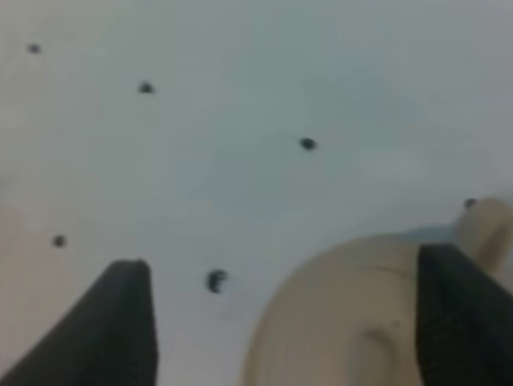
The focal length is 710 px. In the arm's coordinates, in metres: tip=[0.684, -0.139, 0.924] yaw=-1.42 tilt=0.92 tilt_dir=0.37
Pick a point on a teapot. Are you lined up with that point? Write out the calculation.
Teapot: pixel (343, 326)
Spot straight below the gripper: (343, 372)
Error right in the picture ≈ 0.001 m
Error up in the picture ≈ 0.013 m
Picture right, in the arm's axes = (cos(yaw), sin(yaw)) = (cos(-1.42), sin(-1.42)) = (0.150, -0.989)
Picture up, in the arm's axes = (-sin(yaw), cos(yaw)) = (0.989, 0.150)
Move = error right * picture right + error up * picture up = 0.001 * (0.150, -0.989) + 0.013 * (0.989, 0.150) = (0.013, 0.001) m
Goal = tip + move = (0.684, -0.139) + (0.013, 0.001) = (0.697, -0.138) m
Length of the move = sqrt(0.013^2 + 0.001^2) = 0.013 m
Lined up (within 0.02 m)? 0.013 < 0.02, so yes
